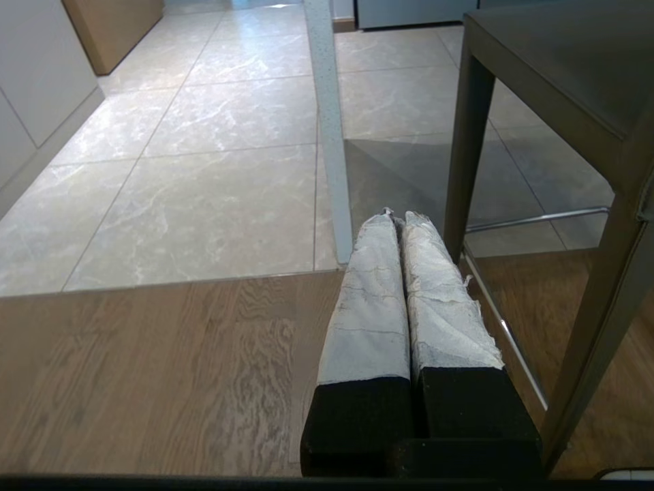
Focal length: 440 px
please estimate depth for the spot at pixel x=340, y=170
0.88 m
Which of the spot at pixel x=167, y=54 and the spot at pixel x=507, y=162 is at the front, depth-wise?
The spot at pixel x=507, y=162
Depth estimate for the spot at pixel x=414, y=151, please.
1.39 m
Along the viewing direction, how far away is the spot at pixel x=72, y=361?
0.93 m
